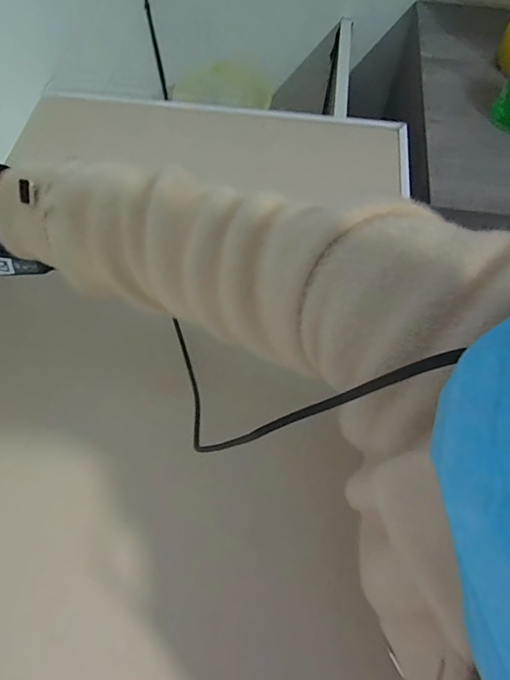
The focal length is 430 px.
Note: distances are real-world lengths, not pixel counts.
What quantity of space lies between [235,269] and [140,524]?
1.074 ft

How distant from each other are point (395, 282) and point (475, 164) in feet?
2.166

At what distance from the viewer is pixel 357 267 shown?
0.208m

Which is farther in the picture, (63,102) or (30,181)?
(63,102)

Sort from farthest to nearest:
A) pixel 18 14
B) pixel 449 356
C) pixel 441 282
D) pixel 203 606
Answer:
1. pixel 18 14
2. pixel 203 606
3. pixel 441 282
4. pixel 449 356

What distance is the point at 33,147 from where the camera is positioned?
0.699m

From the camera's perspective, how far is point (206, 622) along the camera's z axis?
423 millimetres

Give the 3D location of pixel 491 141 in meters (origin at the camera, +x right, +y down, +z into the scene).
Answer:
(0.415, -0.350, 0.720)

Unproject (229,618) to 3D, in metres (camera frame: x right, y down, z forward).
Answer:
(-0.024, 0.263, 0.427)

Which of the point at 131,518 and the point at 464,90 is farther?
the point at 464,90

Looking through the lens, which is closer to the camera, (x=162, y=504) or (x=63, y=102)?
(x=162, y=504)

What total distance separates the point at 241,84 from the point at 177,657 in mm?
1063

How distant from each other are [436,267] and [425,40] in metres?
0.876

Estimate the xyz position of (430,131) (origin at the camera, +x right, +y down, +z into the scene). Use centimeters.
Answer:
(31.5, -37.7, 74.0)

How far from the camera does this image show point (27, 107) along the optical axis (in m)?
1.081

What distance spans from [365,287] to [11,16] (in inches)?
45.00

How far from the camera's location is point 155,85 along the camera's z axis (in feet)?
3.736

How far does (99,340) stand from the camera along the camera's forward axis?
710 millimetres

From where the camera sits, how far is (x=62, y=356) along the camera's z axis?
26.80 inches

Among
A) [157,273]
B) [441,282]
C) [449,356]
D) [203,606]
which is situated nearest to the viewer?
[449,356]

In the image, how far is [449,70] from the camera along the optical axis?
0.777 meters

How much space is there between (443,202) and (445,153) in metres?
0.093

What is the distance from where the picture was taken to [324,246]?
22.3 centimetres
